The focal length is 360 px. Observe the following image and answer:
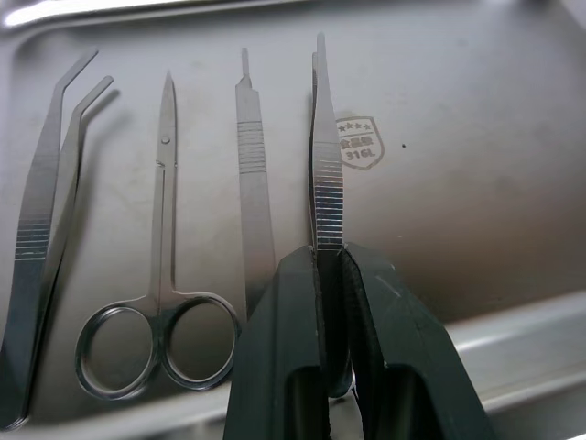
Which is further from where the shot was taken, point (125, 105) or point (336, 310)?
point (125, 105)

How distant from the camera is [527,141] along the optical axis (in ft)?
0.476

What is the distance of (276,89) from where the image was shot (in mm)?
143

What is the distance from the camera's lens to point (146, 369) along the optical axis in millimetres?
99

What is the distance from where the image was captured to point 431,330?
64 mm

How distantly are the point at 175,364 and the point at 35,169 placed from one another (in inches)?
3.30

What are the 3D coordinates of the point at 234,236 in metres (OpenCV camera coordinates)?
(-0.019, 0.006, 0.118)

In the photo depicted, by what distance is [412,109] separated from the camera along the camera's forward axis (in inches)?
5.76

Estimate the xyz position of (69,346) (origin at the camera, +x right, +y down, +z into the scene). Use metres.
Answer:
(-0.063, 0.036, 0.100)

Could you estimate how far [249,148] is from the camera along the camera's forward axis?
132mm

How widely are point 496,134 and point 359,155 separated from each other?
61 mm

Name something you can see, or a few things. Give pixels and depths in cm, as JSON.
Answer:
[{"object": "bent tweezers", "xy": [46, 212], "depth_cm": 11.5}]

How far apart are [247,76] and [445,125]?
8.3cm

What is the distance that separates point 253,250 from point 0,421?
0.077 meters

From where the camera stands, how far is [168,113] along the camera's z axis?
0.139 meters

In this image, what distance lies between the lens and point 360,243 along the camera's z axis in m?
0.116

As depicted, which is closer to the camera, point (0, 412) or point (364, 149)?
point (0, 412)
